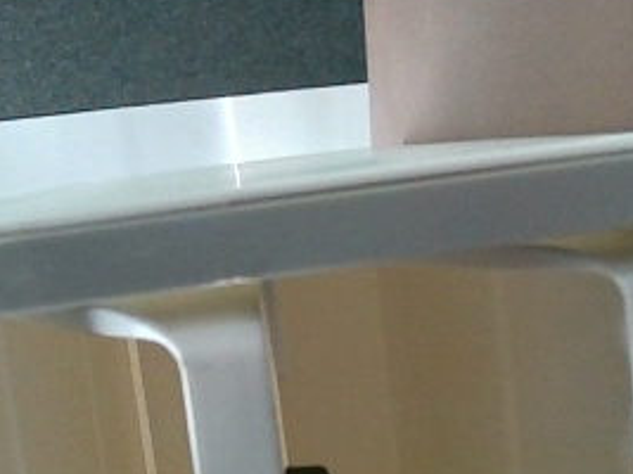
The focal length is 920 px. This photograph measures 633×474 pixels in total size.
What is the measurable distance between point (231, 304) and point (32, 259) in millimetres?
27

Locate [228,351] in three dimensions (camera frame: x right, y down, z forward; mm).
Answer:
(-12, 16, 126)

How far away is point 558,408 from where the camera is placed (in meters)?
0.173

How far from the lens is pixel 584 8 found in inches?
8.60

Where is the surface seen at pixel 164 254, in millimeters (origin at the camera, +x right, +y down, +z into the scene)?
(-20, 2, 121)

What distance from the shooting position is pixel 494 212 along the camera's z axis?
0.126 metres

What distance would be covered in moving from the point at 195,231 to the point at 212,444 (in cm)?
3.0

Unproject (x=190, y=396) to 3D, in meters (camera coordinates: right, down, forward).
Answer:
(-0.017, 0.022, 0.127)

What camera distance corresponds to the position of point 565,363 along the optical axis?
16.6 cm

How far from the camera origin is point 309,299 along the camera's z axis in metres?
0.294

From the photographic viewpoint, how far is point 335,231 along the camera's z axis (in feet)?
0.402

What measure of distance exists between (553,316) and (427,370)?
0.115m

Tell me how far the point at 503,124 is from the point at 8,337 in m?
0.191

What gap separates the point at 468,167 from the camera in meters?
0.125

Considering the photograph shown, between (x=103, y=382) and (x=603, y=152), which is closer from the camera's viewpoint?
(x=603, y=152)

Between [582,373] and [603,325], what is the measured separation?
16 mm

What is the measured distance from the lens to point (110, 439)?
0.160 meters

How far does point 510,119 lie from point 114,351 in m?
0.171

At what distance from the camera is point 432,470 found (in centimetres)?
27.6
